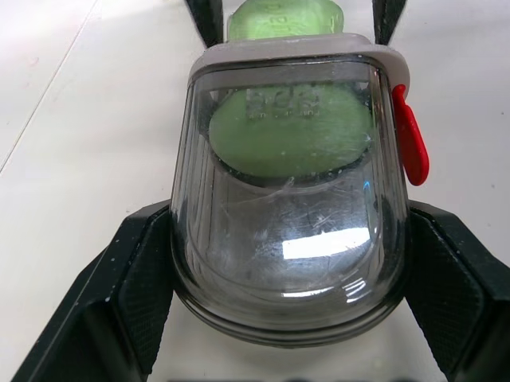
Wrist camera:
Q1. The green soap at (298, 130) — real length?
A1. Approx. 46 mm.

